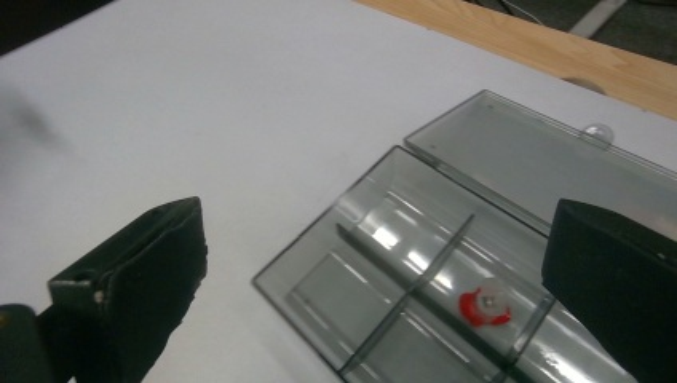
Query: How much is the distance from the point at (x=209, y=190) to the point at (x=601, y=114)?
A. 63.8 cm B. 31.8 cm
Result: B.
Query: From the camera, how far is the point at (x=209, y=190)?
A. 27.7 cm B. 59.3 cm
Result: A.
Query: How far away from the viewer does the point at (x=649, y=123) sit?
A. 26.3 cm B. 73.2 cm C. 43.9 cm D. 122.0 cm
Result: A.
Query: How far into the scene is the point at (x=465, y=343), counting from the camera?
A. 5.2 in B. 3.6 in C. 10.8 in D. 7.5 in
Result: D.
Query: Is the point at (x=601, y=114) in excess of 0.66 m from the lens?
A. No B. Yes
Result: A.
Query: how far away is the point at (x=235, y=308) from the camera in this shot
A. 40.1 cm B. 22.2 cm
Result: B.
